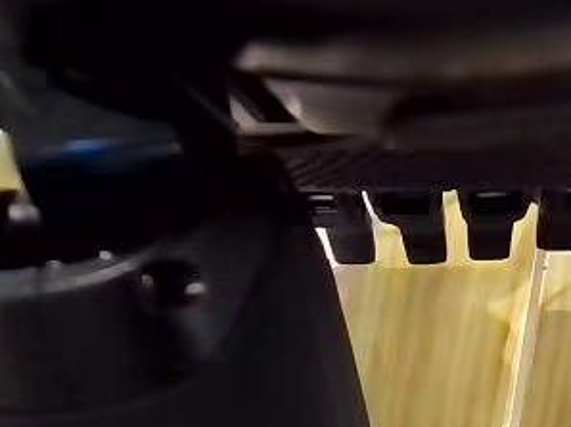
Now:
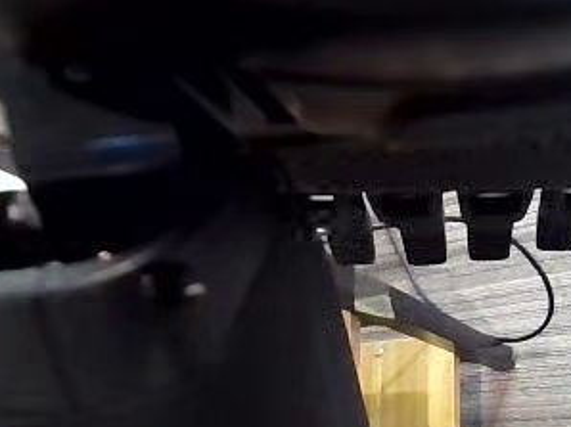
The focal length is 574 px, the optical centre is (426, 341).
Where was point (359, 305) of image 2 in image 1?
hidden
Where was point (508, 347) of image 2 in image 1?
out of view
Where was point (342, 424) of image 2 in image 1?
on the gripper
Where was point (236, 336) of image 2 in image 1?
on the gripper
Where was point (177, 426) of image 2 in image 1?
on the gripper
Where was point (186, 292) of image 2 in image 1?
on the gripper
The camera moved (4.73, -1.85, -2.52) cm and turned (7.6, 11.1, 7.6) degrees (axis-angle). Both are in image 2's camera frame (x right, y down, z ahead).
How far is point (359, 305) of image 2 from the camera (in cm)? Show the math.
In image 1: hidden, so can't triangulate
Estimated depth ≈ 37.8 cm
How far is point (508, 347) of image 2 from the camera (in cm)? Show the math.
In image 1: out of view, so can't triangulate
Estimated depth ≈ 63.3 cm
